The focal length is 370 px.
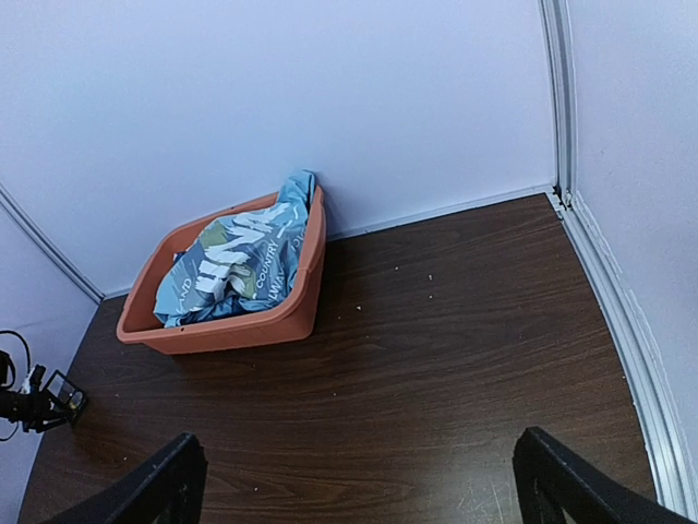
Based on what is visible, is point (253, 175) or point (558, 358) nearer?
point (558, 358)

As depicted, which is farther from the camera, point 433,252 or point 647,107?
point 433,252

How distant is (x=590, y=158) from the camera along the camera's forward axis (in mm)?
447

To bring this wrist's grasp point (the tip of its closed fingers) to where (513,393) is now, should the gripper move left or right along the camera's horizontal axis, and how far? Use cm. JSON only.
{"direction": "right", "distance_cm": 17.6}

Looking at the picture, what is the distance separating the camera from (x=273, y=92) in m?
0.514

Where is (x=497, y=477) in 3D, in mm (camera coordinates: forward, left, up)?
(313, -146, -221)

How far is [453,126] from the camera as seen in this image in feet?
1.746

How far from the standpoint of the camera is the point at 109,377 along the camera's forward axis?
0.632m

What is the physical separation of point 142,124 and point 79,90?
0.514ft

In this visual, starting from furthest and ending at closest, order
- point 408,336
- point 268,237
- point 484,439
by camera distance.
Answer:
point 268,237 > point 408,336 > point 484,439

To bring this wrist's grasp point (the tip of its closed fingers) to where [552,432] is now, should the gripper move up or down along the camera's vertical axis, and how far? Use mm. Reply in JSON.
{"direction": "down", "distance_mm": 127}

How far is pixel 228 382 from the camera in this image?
0.523 m

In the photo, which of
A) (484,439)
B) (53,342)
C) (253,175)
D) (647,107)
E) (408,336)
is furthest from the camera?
(53,342)

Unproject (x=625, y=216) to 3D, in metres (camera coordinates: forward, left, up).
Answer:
(0.376, -0.340, 0.054)

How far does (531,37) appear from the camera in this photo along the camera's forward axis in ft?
1.367

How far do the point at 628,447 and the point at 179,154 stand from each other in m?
0.776

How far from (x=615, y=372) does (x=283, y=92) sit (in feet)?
1.909

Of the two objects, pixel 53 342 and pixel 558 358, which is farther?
pixel 53 342

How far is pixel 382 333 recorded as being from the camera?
0.493m

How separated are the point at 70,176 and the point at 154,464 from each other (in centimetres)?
82.9

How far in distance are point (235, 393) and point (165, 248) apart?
14.04 inches

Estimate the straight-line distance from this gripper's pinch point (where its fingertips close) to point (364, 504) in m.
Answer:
0.325

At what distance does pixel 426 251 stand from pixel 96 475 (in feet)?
2.296

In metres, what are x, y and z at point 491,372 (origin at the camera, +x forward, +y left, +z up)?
(0.397, -0.159, -0.131)

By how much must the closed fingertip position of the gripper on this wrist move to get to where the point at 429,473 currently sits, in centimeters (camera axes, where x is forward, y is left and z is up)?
(25.1, -7.8, -17.2)

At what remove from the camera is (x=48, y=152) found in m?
0.583

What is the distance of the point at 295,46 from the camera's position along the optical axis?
0.463 m
